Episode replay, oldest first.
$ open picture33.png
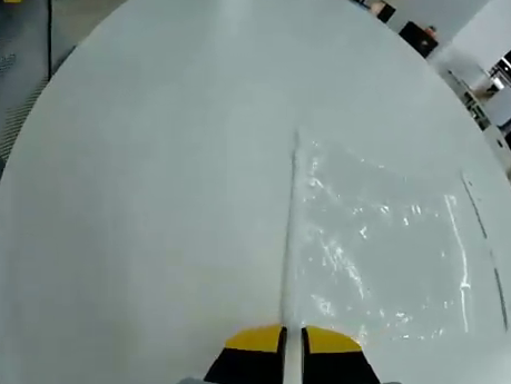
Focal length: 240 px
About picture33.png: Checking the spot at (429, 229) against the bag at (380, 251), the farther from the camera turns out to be the spot at (429, 229).
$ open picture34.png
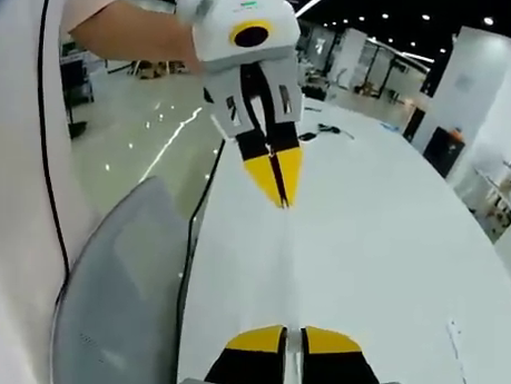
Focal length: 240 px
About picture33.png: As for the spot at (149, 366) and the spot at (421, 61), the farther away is the spot at (421, 61).
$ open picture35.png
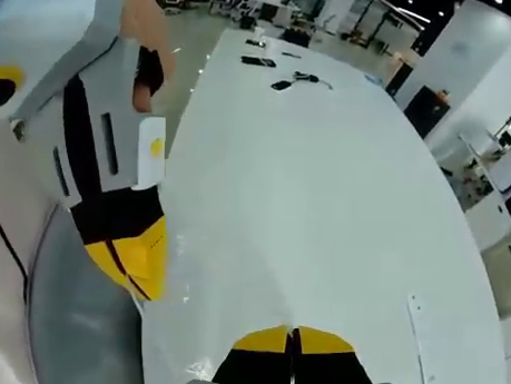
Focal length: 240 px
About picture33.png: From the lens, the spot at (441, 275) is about 0.164 meters away.
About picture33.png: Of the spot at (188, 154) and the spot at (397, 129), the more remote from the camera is the spot at (397, 129).
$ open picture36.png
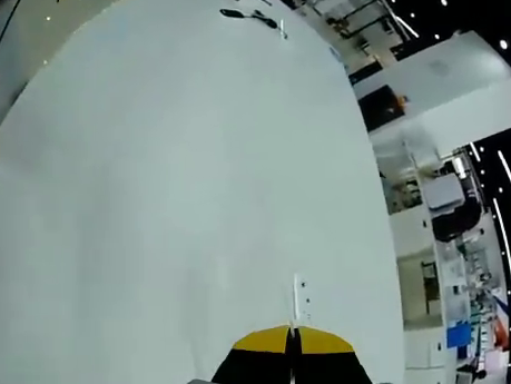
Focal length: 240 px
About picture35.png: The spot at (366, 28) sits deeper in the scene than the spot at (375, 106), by 3.397 meters.
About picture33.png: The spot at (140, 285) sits 0.107 meters from the camera.
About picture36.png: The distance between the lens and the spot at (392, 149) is 2.412 meters.
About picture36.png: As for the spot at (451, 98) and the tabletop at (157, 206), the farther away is the spot at (451, 98).
